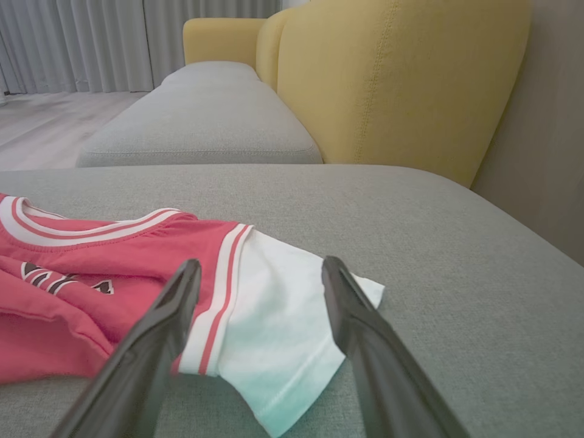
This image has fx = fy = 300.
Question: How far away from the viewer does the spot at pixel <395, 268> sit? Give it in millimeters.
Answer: 264 mm

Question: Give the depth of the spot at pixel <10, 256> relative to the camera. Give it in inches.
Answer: 7.8 in

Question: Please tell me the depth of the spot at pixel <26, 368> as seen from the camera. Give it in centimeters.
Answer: 14.1 cm

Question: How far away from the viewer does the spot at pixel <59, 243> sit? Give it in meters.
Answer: 0.211 m

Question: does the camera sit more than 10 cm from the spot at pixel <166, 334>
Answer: No

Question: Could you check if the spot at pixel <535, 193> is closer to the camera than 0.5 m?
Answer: No

